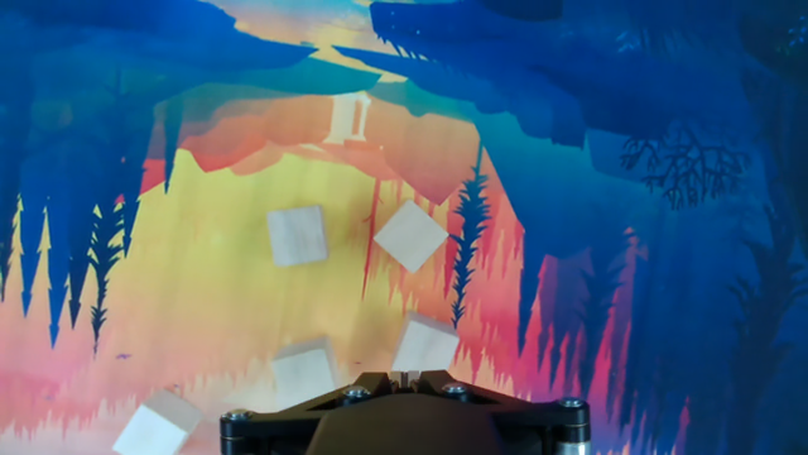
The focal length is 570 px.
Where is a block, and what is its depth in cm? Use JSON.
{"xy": [410, 238], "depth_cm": 31.5}
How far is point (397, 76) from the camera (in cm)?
33.5
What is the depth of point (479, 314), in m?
0.349
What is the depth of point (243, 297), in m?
0.340
